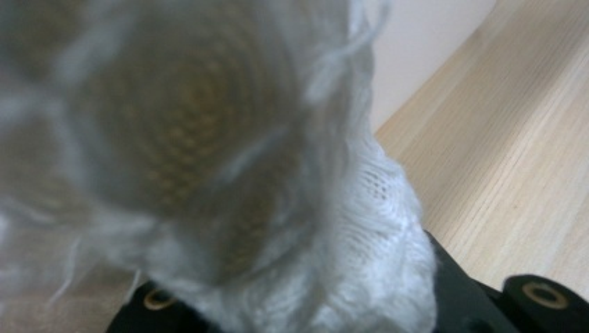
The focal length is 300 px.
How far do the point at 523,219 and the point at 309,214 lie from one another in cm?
13.5

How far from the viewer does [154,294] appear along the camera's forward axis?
2.48 inches

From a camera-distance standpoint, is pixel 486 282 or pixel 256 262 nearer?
pixel 256 262

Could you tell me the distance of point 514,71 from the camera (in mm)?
182

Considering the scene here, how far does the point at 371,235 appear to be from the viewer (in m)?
0.063

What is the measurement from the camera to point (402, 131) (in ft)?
0.578

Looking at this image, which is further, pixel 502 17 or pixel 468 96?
pixel 502 17

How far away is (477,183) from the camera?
0.155m

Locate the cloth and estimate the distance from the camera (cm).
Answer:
(361, 229), 6.3 cm

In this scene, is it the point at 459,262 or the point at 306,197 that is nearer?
the point at 306,197

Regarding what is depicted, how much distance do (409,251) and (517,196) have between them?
119 mm

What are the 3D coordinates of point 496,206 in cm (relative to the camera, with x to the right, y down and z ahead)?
(10.0, 1.9, 14.8)

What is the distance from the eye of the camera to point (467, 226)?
146 mm

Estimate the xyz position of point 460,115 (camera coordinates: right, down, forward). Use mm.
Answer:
(97, -30, 175)

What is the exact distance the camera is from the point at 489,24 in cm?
20.3

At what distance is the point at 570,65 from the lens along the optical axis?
0.584ft

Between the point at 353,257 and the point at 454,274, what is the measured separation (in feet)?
0.078

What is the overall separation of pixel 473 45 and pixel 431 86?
4.5cm
